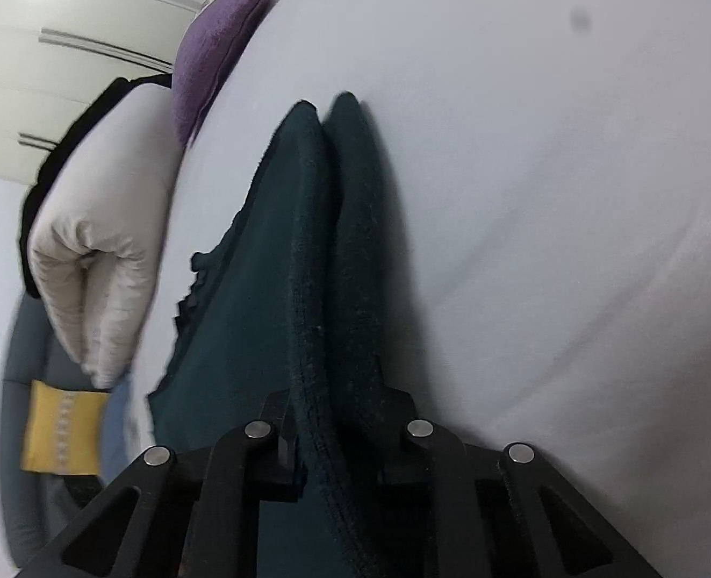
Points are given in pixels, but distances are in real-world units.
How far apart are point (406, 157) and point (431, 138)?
0.014 metres

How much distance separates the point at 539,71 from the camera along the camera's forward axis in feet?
0.256

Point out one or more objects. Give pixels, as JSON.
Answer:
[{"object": "yellow cushion", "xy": [58, 430]}]

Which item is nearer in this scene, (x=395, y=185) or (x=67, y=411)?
(x=395, y=185)

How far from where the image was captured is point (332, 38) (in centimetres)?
19.3

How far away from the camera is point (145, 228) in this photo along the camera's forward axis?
22.94 inches

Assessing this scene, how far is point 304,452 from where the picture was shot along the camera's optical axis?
0.257 ft

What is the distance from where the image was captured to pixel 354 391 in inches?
3.70

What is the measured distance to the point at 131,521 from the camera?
41 millimetres

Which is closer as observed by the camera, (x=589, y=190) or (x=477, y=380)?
(x=589, y=190)

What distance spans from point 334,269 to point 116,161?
0.771 meters

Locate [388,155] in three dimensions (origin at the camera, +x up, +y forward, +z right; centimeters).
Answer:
(5.6, 13.2, 1.4)

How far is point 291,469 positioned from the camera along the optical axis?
0.231 feet

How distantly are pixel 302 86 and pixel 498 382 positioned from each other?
0.776 ft

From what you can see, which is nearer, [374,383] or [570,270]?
[570,270]

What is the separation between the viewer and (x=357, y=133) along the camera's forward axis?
0.140m

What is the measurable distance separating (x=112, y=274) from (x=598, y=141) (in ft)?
2.495

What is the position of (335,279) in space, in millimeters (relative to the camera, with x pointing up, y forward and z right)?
(3, 112, -7)
